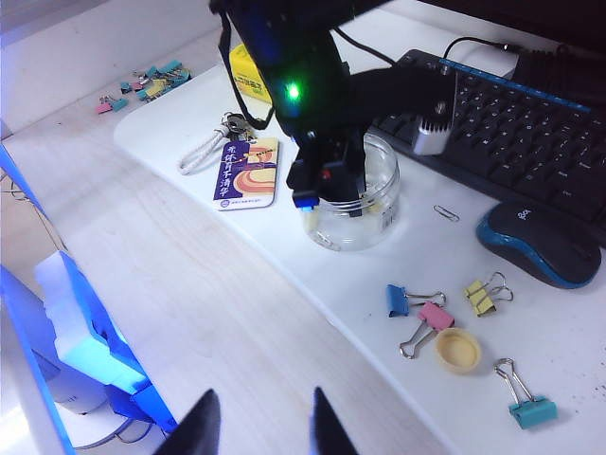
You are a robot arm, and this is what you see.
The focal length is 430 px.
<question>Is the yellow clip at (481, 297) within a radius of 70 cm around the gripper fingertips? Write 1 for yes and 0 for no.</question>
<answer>1</answer>
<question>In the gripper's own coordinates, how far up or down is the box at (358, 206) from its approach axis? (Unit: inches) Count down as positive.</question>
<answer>3.6</answer>
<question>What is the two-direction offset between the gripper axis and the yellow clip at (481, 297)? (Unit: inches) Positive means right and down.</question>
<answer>(5.7, 5.9)</answer>
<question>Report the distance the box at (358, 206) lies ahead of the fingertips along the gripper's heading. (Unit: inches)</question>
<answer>9.9</answer>
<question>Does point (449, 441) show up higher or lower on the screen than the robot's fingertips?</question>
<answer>lower</answer>
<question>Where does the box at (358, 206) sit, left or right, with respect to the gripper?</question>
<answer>right</answer>
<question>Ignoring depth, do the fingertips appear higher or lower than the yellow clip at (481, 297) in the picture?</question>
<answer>lower</answer>
